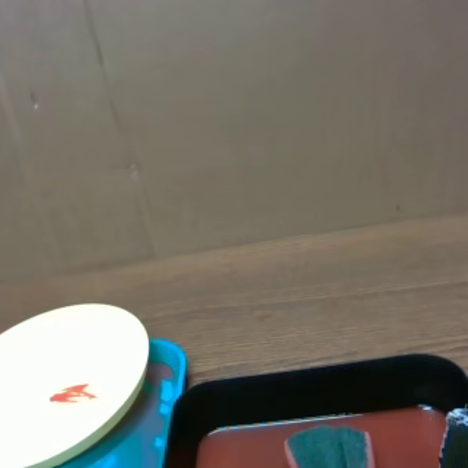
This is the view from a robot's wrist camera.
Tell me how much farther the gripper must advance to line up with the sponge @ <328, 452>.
13 centimeters
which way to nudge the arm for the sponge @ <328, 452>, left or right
Right
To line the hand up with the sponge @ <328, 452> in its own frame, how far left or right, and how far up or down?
7 centimeters to the right, 14 centimeters down
